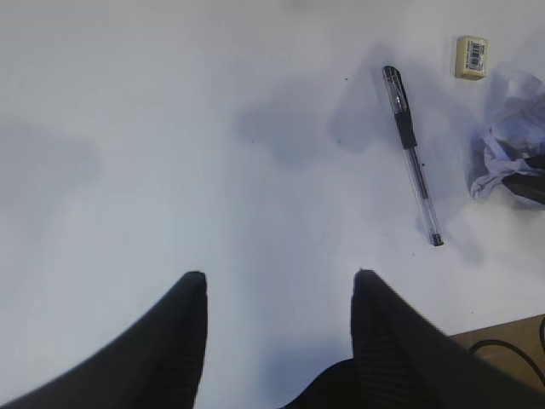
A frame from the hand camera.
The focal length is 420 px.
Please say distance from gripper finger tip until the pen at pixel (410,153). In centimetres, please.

Roughly 25.8 centimetres.

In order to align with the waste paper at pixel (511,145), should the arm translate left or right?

The waste paper at pixel (511,145)? right.

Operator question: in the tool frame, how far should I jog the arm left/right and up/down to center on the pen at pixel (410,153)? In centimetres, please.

Move 11.0 centimetres right and 2.3 centimetres down.

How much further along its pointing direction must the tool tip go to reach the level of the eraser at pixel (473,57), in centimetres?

Looks like 26.5 centimetres.

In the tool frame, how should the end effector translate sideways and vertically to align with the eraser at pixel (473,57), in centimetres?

It's 16.2 centimetres right and 5.0 centimetres up.

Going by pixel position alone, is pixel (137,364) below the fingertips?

Yes.

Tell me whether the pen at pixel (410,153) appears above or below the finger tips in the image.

In the image, the pen at pixel (410,153) is above the finger tips.

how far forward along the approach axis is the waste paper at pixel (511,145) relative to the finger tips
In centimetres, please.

22.8 centimetres more.

